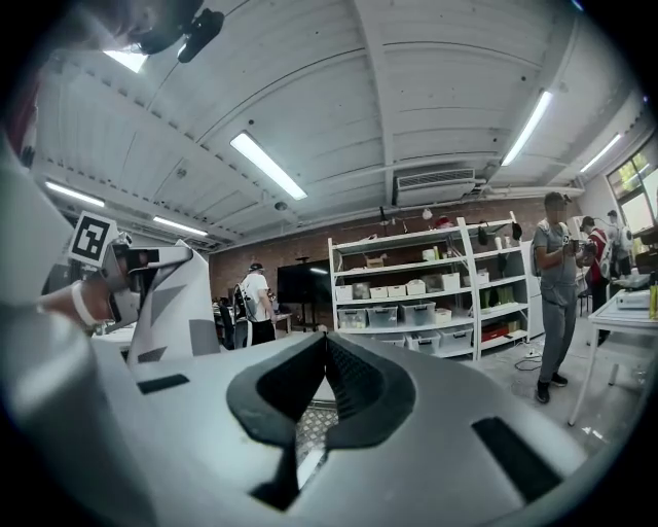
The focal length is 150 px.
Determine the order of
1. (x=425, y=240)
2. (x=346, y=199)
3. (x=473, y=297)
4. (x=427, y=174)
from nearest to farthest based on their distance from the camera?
1. (x=473, y=297)
2. (x=427, y=174)
3. (x=425, y=240)
4. (x=346, y=199)

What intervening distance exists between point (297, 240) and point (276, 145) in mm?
2051

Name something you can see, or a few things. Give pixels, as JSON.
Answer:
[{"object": "cloth", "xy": [166, 300]}]

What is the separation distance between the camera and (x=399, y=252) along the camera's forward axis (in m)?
2.566

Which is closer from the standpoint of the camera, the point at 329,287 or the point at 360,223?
the point at 329,287

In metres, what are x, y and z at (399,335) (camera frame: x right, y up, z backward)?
(0.946, -1.076, -1.900)

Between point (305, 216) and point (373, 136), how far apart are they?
221.9cm

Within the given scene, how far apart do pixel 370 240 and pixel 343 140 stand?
1.357 meters

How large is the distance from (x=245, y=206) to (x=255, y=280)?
1.640m

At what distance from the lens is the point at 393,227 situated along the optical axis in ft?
8.775

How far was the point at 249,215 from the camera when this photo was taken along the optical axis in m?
3.090

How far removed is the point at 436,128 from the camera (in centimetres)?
130.5

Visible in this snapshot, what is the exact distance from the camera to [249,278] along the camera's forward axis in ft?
6.508

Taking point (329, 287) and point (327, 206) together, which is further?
point (327, 206)

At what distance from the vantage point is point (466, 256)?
1688 mm

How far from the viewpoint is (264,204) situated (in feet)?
8.113

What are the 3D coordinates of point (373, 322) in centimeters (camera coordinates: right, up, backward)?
(59.7, -91.2, -200.9)

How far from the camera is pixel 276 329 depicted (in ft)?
10.433
